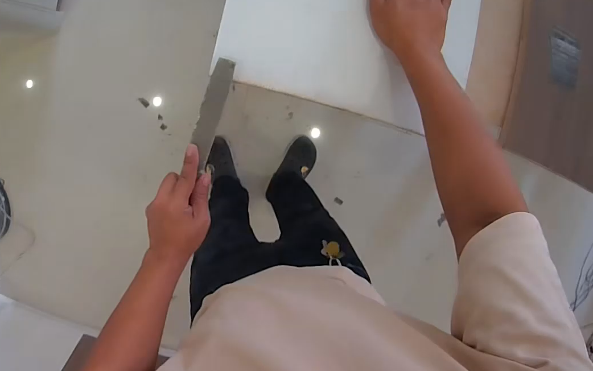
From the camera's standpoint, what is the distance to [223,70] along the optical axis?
1.265 ft

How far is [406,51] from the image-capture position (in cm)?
37.6

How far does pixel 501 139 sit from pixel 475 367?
1.312ft

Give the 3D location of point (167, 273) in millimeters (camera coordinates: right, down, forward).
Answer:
(-157, 111, 405)

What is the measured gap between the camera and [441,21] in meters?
0.385

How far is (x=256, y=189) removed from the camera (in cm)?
123.2

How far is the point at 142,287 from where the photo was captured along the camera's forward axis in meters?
0.392

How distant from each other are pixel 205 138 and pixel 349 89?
189mm

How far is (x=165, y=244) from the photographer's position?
1.345 feet

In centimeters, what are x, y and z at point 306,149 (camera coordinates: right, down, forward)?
(3.4, -12.4, 121.7)

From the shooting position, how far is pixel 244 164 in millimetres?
1219

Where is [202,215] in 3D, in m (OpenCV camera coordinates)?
(-0.119, 0.038, 0.433)

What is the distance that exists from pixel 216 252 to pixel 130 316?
30.1cm

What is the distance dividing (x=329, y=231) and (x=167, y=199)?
45.8 cm

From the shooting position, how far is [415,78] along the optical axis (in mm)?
372

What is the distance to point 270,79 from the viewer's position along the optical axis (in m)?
0.409
